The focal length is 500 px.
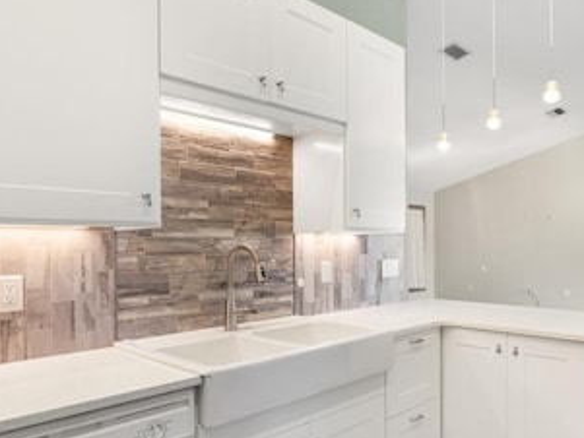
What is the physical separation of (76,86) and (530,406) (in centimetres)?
223

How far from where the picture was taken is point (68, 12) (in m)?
1.73

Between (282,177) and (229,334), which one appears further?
(282,177)

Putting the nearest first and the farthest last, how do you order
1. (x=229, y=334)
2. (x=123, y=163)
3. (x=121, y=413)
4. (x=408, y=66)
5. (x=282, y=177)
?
(x=121, y=413)
(x=123, y=163)
(x=229, y=334)
(x=282, y=177)
(x=408, y=66)

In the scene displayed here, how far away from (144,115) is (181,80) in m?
0.20

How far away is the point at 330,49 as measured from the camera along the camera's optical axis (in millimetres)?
2465

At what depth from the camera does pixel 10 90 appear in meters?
1.63

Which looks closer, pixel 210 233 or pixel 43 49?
pixel 43 49

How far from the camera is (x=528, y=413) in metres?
2.17

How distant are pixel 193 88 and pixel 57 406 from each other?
117cm

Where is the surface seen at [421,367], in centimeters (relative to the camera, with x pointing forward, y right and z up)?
(241, 66, -75)

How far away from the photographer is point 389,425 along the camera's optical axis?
88.0 inches

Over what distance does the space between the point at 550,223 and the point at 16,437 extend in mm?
8344

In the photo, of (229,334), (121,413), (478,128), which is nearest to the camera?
(121,413)

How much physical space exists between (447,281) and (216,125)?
8.10 metres

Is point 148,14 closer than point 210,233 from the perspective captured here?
Yes

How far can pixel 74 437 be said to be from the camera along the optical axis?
4.60ft

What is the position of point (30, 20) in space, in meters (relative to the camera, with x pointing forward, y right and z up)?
(1.67, -0.73, 0.57)

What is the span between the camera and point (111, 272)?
2.08 metres

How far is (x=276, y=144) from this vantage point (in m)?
2.66

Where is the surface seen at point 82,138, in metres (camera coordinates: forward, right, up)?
(1.75, -0.63, 0.24)

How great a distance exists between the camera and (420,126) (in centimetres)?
567

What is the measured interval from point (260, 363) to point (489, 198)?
811 centimetres
